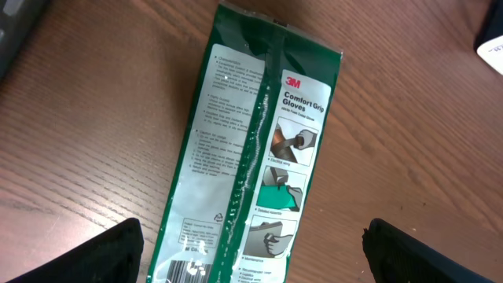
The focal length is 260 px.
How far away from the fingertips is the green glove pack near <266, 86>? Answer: Around 169 millimetres to the green glove pack near <266, 86>.
